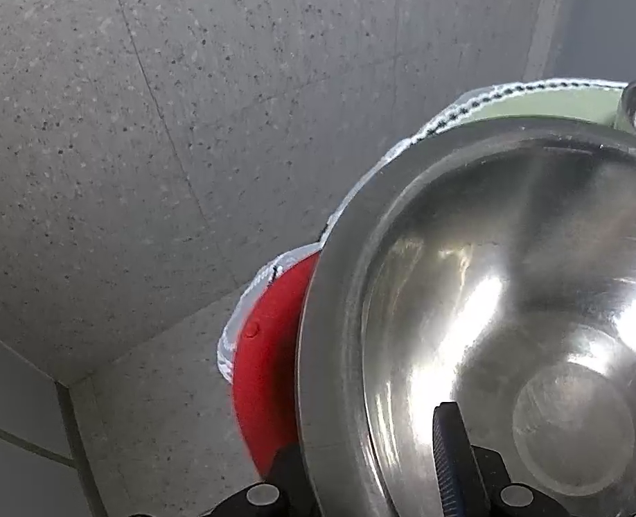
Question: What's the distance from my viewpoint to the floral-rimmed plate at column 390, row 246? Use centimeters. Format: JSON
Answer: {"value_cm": null}

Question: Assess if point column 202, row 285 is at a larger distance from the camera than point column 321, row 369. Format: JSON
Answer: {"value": true}

